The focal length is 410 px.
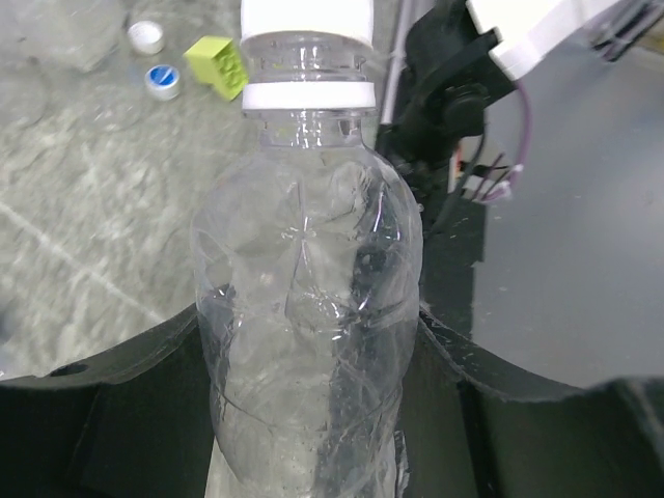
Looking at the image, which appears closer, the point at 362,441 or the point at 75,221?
the point at 362,441

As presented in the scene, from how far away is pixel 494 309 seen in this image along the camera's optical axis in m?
0.377

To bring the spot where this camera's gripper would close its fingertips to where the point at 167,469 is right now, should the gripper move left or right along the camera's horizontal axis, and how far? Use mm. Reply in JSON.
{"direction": "left", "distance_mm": 31}

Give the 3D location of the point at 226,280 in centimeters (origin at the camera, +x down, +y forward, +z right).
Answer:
(0.7, 9.3, -2.4)

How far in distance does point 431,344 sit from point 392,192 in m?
0.037

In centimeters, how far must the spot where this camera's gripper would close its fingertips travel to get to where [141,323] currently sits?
22.5

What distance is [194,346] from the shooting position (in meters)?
0.106

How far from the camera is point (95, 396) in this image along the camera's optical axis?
0.063 m

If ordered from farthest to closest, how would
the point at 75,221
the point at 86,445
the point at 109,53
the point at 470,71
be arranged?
the point at 109,53, the point at 75,221, the point at 470,71, the point at 86,445

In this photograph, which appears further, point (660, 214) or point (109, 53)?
point (660, 214)

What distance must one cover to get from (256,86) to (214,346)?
0.060m

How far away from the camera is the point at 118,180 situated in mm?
359

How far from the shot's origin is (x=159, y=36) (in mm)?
409

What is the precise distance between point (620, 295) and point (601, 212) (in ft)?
0.314

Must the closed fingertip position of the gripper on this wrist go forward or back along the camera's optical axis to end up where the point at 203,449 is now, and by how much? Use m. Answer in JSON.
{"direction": "back", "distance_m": 0.033}

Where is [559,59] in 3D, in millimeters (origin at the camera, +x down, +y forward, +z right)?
(-256, 535, 305)

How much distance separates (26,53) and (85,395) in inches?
18.45

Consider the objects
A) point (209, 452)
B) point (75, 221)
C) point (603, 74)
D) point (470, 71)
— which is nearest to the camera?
point (209, 452)

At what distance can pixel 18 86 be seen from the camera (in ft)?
1.227

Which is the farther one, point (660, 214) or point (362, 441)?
point (660, 214)

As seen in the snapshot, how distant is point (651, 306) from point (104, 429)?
19.89 inches

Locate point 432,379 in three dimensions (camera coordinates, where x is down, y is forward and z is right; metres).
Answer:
(0.030, 0.094, 0.024)

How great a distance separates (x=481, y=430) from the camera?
6.4 cm

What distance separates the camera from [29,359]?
29.5 cm

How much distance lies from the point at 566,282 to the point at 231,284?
0.405 metres

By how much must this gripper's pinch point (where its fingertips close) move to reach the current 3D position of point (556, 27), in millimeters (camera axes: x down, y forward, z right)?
(-168, 120, 157)

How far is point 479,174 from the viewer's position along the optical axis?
43.4 cm
